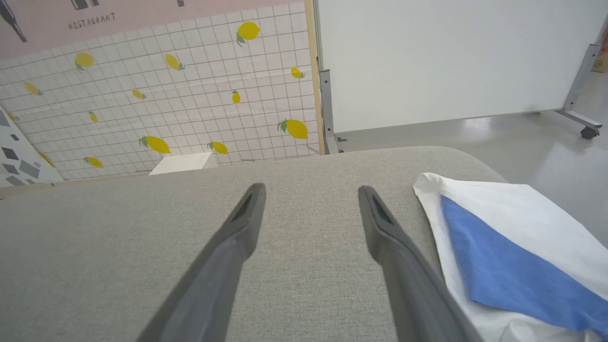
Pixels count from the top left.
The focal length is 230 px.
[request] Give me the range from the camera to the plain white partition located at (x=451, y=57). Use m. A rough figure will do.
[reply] 0.92 m.
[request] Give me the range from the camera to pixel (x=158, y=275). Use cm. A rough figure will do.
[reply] 27 cm.
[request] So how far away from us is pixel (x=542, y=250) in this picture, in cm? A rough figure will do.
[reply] 26 cm.
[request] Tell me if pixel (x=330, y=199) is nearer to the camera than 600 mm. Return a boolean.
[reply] True
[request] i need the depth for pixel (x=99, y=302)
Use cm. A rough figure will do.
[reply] 25 cm.
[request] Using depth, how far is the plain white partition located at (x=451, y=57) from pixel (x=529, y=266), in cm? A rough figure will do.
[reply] 96 cm.
